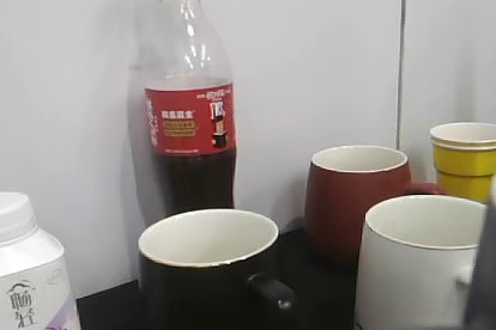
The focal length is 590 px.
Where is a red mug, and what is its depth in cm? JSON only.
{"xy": [352, 179], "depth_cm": 45.4}
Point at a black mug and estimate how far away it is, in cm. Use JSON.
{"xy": [213, 294], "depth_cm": 30.8}
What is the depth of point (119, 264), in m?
0.470
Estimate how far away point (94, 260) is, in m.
0.458
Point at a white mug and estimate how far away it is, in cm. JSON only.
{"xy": [418, 222], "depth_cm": 38.1}
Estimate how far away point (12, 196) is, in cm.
31.2
